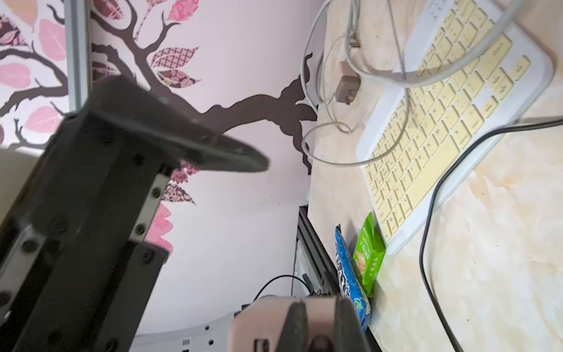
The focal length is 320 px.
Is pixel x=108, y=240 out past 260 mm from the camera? no
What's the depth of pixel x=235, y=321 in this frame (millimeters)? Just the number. 111
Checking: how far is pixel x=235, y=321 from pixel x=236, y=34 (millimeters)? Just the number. 621
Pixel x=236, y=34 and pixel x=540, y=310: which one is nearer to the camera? pixel x=540, y=310
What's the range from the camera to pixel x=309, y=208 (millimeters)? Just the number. 709
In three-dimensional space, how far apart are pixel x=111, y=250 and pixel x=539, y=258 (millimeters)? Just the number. 248
